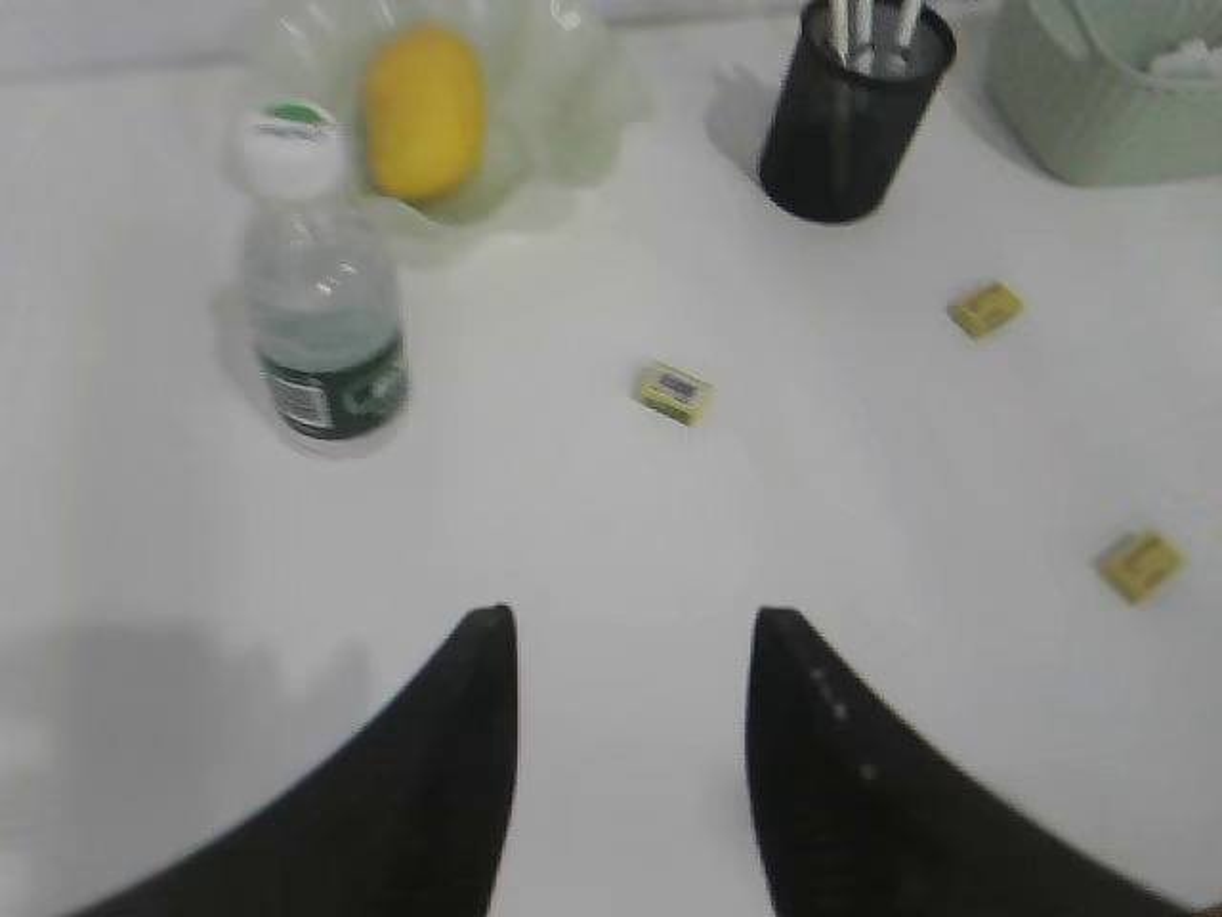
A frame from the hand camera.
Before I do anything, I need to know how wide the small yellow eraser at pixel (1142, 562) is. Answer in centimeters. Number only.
3.3

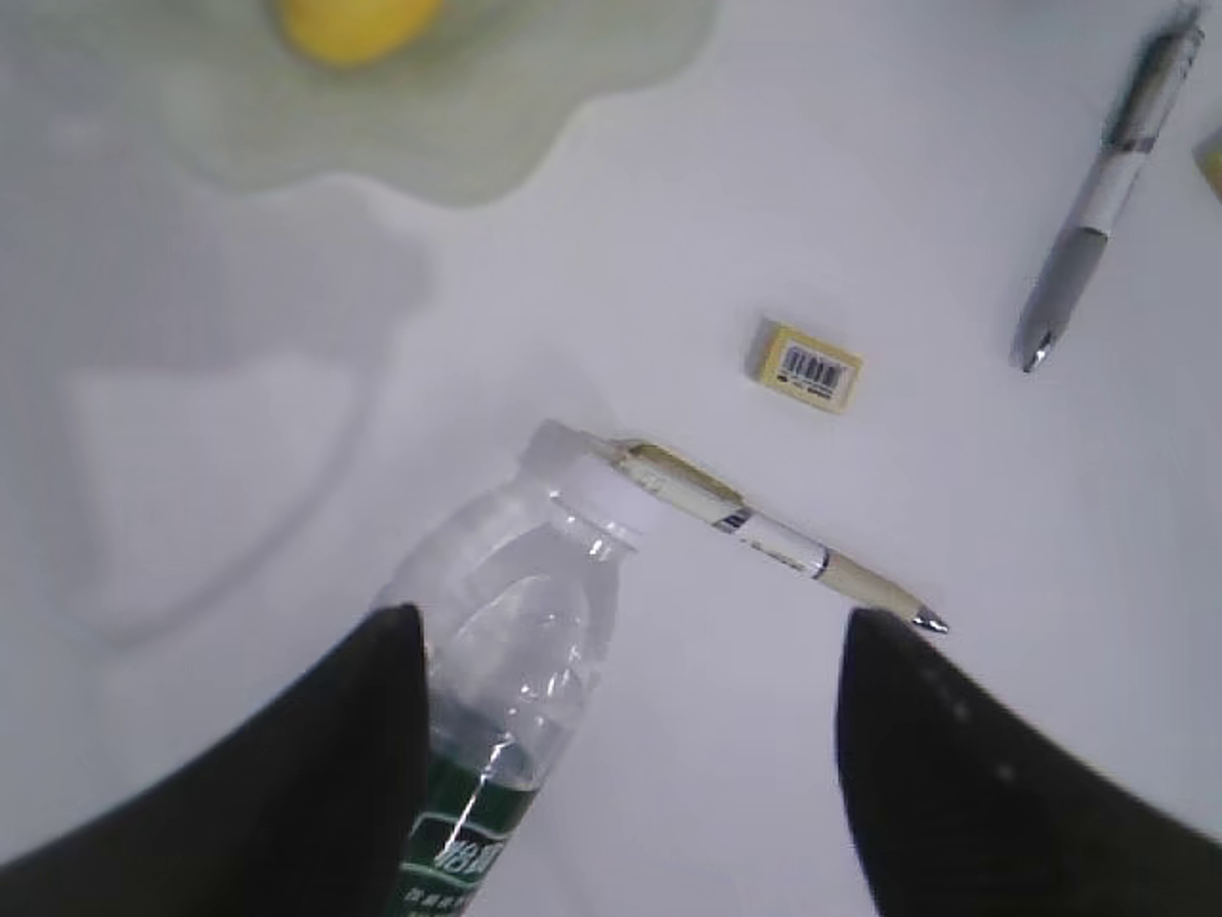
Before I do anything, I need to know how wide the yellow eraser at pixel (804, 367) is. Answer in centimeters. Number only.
2.2

